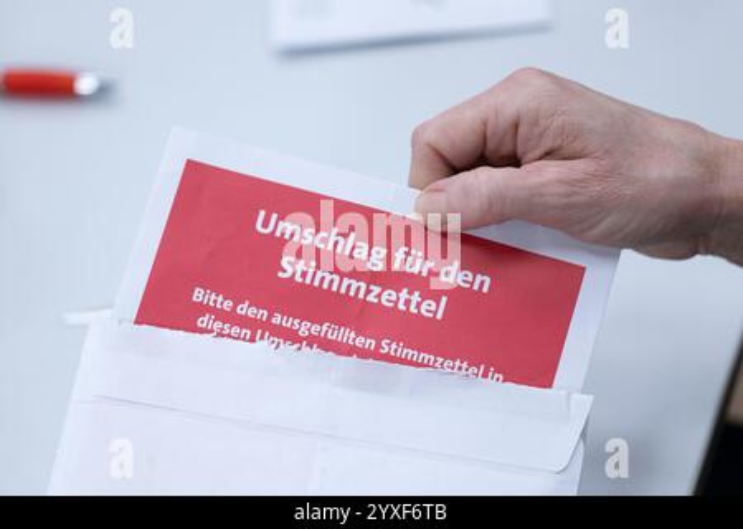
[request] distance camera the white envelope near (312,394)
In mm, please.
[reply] 410
